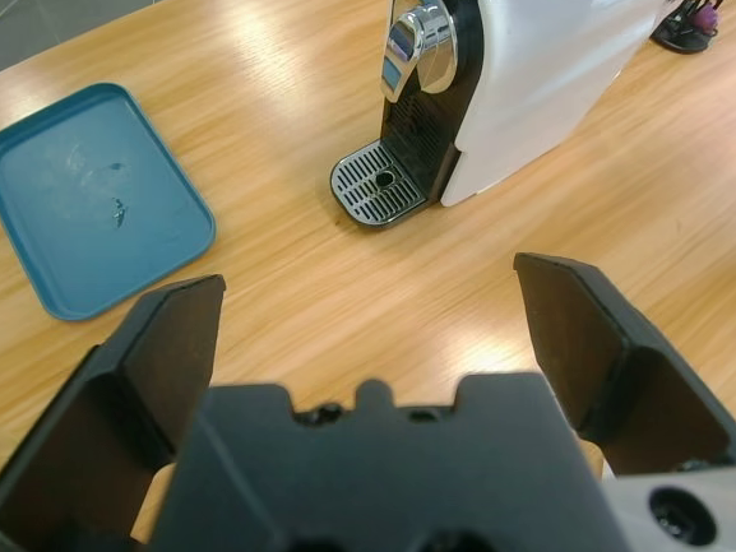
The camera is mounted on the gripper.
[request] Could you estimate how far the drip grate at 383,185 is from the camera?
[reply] ~387 millimeters
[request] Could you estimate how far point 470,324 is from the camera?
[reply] ~370 millimeters
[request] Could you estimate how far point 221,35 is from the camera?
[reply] ~468 millimeters
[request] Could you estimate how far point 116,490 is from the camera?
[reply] ~71 millimeters
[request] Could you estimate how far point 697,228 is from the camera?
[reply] ~425 millimeters
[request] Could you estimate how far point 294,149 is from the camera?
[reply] ~422 millimeters
